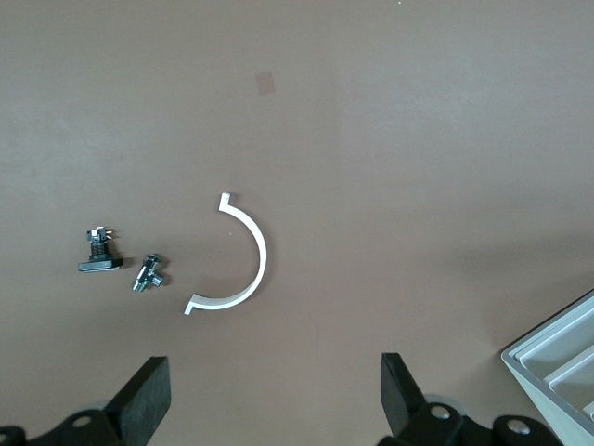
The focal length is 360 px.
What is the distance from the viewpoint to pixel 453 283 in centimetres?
56.5

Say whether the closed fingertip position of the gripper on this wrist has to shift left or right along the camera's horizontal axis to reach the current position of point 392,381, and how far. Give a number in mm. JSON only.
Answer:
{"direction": "right", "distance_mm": 44}

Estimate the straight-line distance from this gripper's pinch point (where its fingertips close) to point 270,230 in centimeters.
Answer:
38.7

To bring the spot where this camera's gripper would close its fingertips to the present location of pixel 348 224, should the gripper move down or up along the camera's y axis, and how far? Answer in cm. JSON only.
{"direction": "up", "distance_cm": 6.6}

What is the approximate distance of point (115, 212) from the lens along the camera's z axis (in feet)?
1.760

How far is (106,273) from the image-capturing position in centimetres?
55.2

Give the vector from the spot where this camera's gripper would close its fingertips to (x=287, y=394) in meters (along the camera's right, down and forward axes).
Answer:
(-0.011, 0.215, 0.429)

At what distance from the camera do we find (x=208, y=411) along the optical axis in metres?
0.596

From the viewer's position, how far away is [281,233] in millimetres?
547

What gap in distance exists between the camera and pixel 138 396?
0.399ft

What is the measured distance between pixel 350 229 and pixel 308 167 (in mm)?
112

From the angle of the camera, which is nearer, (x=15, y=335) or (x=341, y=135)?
(x=341, y=135)

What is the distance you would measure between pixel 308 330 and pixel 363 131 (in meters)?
0.318

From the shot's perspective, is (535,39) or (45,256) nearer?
(535,39)

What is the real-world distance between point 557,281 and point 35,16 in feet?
2.818

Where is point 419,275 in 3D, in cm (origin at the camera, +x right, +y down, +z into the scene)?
(18.8, 7.6, 56.2)

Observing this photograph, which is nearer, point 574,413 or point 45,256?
point 574,413

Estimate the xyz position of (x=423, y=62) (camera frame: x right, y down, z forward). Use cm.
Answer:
(17.6, -23.3, 50.7)

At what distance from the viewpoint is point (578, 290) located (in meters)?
0.570

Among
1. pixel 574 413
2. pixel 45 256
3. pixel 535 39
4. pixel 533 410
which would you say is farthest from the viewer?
pixel 533 410

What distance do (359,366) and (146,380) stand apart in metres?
0.514

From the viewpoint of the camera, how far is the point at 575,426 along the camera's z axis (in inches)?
17.30

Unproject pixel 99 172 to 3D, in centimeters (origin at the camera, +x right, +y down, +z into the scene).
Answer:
(-29.4, -8.0, 52.6)

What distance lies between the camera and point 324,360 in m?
0.584

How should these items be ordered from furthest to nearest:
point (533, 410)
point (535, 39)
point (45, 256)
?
point (533, 410), point (45, 256), point (535, 39)

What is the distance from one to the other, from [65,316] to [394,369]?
59.8cm

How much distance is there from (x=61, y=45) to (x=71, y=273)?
330mm
